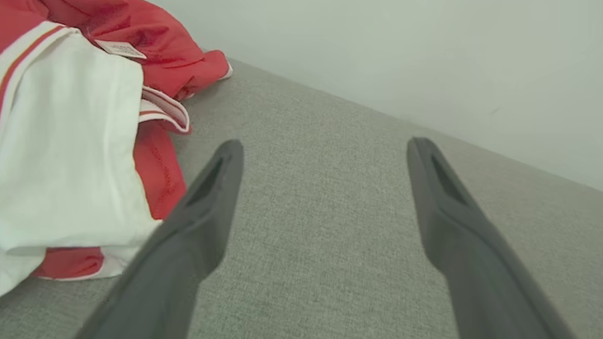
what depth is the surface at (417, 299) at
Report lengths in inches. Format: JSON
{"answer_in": 10.4}

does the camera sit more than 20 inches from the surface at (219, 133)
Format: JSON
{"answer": false}

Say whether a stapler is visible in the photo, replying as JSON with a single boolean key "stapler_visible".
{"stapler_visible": false}

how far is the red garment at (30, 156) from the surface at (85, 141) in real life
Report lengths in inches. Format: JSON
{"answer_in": 1.3}

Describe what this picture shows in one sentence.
A crumpled red and white piece of clothing lies at the left on a grey fabric-like surface by a pale wall, with two dark gripper fingers in the foreground.

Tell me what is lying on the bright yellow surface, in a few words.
The surface is grey; crumpled fabric lies there.

